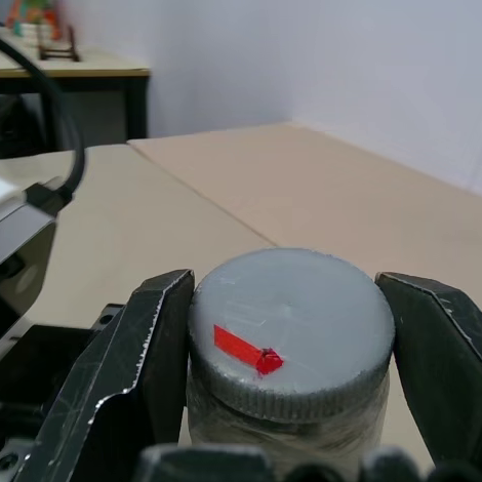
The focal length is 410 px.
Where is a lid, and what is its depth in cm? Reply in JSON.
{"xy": [290, 318], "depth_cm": 8.8}
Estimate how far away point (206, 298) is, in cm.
9.4
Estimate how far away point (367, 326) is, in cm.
8.7
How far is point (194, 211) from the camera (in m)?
0.491
